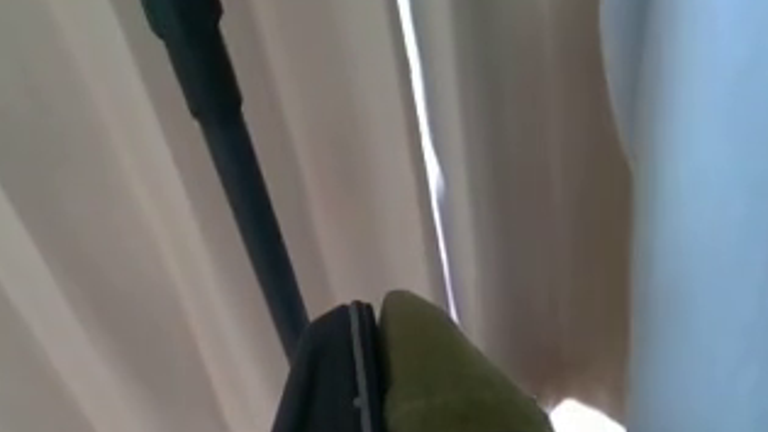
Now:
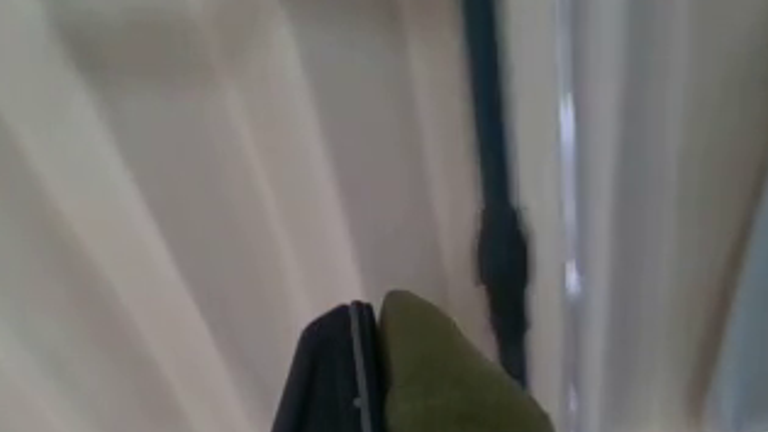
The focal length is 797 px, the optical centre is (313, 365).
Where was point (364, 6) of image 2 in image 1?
out of view
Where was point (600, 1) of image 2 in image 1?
out of view
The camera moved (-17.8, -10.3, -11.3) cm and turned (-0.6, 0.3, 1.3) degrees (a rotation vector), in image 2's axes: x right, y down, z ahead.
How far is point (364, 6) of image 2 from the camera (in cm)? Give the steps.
Match in image 1: out of view, so can't triangulate
Estimated depth: about 61.9 cm
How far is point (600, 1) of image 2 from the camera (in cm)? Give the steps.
Match in image 1: out of view, so can't triangulate
Estimated depth: about 61.3 cm
